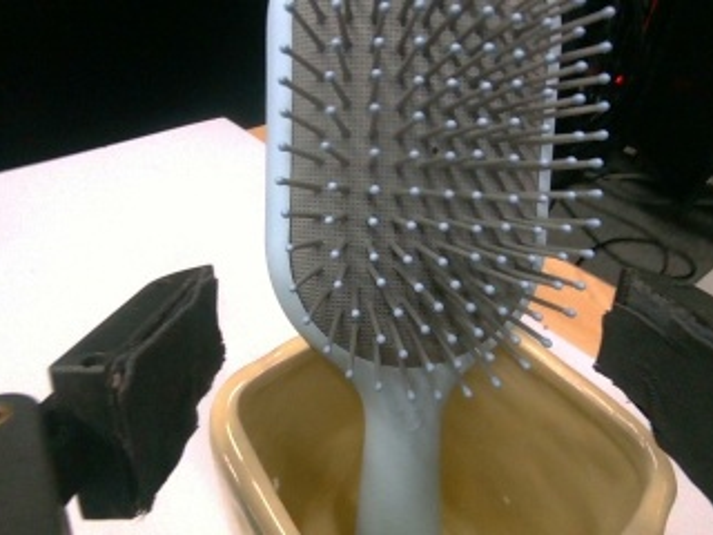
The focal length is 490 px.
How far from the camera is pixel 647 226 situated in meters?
1.583

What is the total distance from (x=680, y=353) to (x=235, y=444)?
0.084 meters

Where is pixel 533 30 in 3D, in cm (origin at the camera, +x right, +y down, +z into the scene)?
(3.8, -5.0, 10.2)

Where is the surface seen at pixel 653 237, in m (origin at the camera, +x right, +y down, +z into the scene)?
(0.952, -0.097, 1.531)

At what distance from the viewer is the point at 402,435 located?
122 millimetres

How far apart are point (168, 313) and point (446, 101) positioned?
0.069 meters

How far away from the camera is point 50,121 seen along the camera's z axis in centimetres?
48.7

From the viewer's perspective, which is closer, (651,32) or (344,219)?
(344,219)

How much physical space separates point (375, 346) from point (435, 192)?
35 mm

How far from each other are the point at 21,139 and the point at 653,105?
5.952ft

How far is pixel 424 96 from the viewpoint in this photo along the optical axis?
0.100 meters

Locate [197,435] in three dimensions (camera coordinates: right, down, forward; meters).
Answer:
(-0.074, 0.078, 0.225)

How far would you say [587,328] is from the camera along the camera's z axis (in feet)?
1.040

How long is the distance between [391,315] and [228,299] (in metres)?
0.222

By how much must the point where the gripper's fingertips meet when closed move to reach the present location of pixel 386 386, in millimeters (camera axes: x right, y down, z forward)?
(-3, 22, 5)

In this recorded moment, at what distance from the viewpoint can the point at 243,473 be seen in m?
0.097

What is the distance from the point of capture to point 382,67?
0.321 feet

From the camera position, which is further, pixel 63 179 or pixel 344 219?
pixel 63 179

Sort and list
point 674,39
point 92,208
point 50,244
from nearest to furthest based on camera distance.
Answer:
point 50,244
point 92,208
point 674,39

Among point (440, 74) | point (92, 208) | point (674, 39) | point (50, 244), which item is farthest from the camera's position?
point (674, 39)

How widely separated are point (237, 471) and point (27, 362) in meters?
0.219

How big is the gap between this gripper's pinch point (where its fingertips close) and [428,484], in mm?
54

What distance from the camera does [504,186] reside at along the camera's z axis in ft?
0.360

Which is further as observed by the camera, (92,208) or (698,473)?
(92,208)

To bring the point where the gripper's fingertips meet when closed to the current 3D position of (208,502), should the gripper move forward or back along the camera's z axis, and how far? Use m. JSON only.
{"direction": "forward", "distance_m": 0.089}

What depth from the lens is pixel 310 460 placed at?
0.496 ft

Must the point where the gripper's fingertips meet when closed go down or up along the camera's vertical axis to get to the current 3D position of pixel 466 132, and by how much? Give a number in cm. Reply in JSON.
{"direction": "up", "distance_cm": 3.5}
